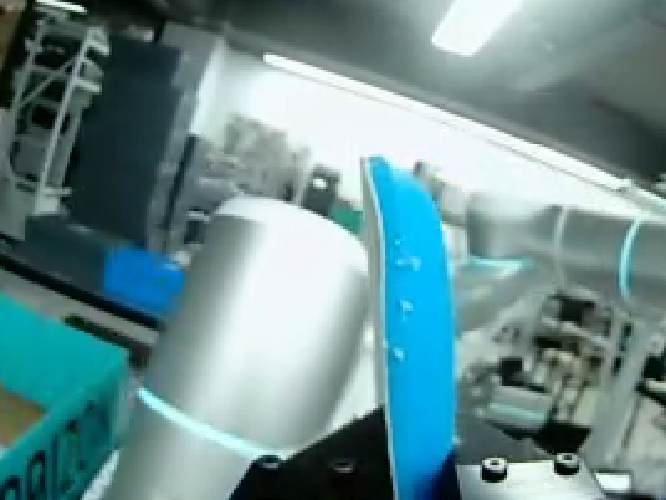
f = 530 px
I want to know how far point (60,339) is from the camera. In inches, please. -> 28.2 in
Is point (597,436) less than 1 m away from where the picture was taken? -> no
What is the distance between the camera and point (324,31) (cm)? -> 449.4 cm
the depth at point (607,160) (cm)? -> 436.4 cm
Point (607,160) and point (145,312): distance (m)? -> 4.347 m
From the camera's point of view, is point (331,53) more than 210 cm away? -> yes
